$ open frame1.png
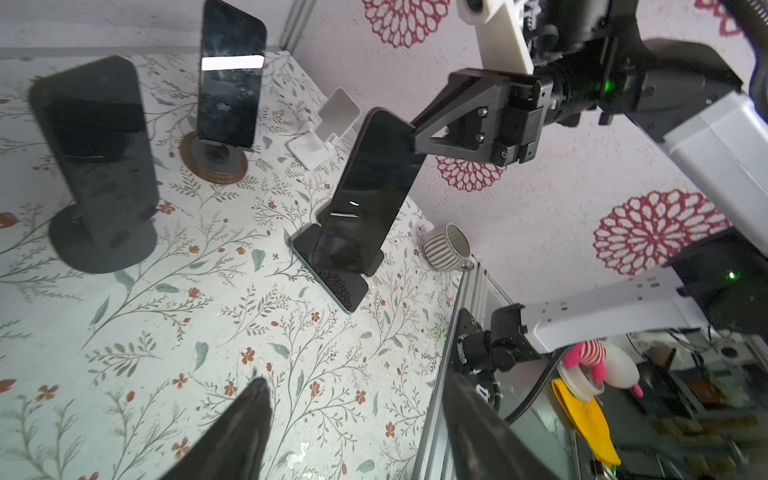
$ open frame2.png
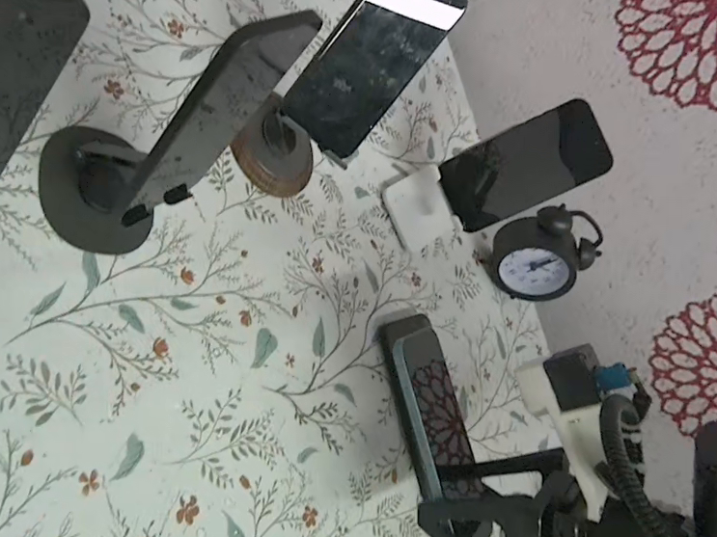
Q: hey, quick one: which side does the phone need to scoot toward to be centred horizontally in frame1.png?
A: right
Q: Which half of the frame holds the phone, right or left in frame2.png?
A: right
